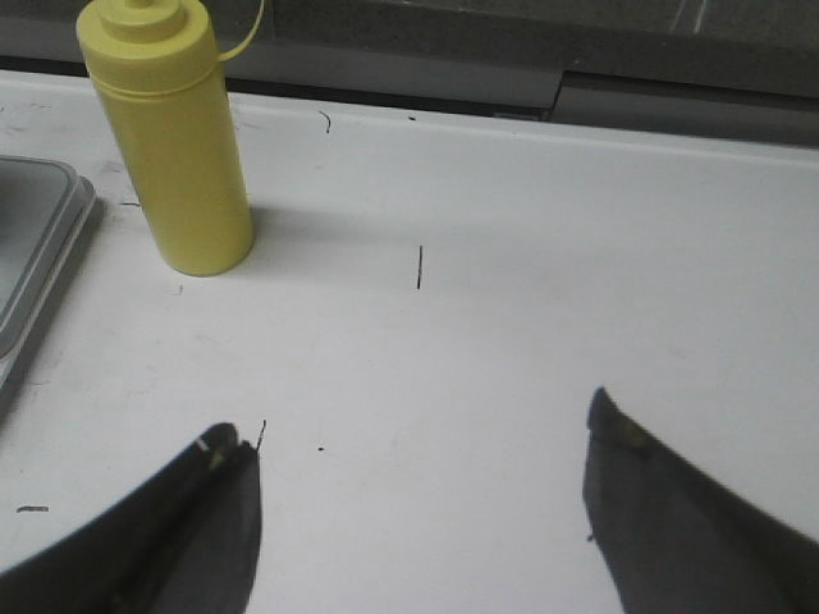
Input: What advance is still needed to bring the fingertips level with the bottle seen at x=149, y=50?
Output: approx. 205 mm
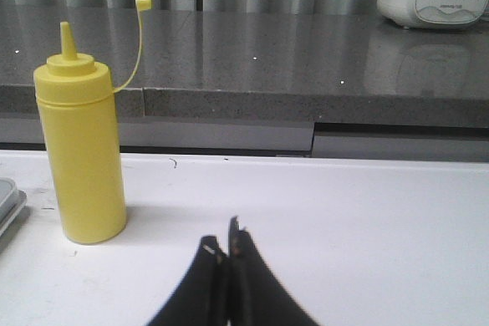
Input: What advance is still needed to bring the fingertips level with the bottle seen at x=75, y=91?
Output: approx. 224 mm
